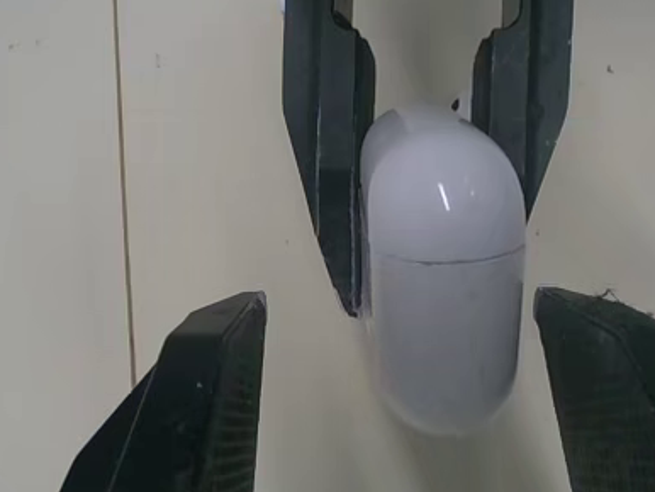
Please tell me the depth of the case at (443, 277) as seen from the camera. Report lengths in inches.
3 in
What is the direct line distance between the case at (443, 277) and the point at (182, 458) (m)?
0.04 m
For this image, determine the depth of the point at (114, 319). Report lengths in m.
0.22 m
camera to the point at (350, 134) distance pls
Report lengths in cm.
11 cm
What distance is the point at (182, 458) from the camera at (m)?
0.06 m
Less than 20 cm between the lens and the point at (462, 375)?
yep
